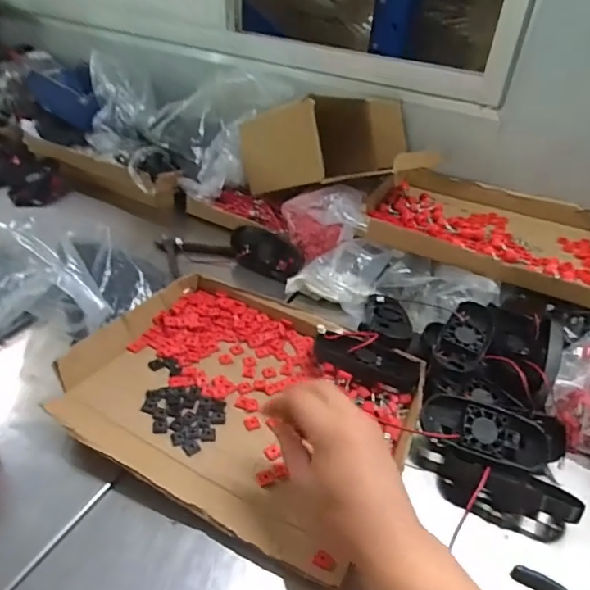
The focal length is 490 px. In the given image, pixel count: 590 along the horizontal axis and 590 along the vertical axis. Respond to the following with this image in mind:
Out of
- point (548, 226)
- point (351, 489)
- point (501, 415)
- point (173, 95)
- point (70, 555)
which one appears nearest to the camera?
point (351, 489)

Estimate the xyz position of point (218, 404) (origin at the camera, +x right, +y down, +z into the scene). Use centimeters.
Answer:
(-7.8, 11.2, 50.0)

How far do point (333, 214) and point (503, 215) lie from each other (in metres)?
0.294

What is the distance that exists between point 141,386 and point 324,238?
325 mm

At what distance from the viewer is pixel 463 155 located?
0.792 meters

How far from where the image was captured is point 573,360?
1.683 ft

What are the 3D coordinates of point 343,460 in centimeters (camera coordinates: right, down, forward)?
(3.3, 11.3, 33.5)

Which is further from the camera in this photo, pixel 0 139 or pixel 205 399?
pixel 0 139

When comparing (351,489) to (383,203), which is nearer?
(351,489)

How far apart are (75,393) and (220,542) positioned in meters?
0.205

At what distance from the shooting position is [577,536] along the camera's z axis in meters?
0.435

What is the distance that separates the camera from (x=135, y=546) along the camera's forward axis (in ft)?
1.274

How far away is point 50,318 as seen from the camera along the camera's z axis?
60.1cm

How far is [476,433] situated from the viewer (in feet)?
1.499

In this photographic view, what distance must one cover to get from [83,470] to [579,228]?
730 millimetres

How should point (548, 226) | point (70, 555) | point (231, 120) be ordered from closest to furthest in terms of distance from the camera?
1. point (70, 555)
2. point (548, 226)
3. point (231, 120)

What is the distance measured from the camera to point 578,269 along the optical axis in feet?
2.069

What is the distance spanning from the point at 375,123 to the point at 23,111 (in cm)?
69.7

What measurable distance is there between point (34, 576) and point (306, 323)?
35.8 cm

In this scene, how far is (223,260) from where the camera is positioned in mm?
747

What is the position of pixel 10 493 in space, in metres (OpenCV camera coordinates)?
(-0.248, 0.173, 0.426)

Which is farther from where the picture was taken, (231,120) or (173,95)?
(173,95)

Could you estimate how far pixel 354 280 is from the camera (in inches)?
25.72
